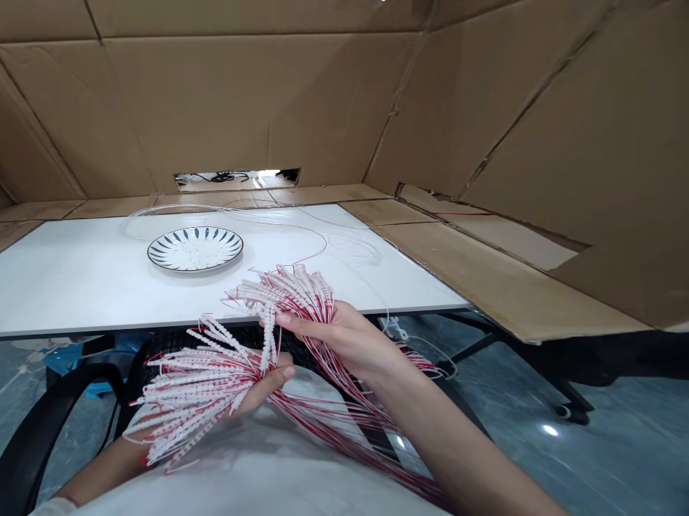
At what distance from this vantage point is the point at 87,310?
0.220 m

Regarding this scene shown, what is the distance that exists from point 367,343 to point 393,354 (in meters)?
0.022

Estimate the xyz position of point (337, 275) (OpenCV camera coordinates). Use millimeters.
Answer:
(-12, 39, 421)

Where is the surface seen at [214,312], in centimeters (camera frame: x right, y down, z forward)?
(-17.2, 10.6, 28.4)

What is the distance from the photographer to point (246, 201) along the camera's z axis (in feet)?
2.066

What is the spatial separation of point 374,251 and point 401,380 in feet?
1.093

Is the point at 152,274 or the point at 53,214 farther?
the point at 53,214

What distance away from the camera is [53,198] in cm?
39.1

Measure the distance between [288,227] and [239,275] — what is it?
238mm

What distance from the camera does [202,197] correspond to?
599 millimetres

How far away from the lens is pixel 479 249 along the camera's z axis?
0.591m

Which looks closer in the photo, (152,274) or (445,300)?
(152,274)

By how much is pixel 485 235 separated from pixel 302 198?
0.425m

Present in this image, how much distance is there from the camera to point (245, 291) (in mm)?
238

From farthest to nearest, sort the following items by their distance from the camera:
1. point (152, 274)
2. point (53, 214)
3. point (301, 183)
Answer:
point (301, 183) > point (53, 214) > point (152, 274)

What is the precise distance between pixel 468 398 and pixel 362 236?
3.254 ft

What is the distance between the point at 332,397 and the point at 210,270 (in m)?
0.313

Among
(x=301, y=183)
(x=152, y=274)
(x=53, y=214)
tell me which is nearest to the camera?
(x=152, y=274)

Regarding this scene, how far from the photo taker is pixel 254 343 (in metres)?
0.402

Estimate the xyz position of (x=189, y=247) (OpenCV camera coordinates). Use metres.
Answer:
(-0.290, -0.030, 0.380)

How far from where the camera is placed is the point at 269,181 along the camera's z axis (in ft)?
2.662

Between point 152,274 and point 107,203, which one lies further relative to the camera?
point 107,203

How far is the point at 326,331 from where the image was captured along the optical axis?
0.211m
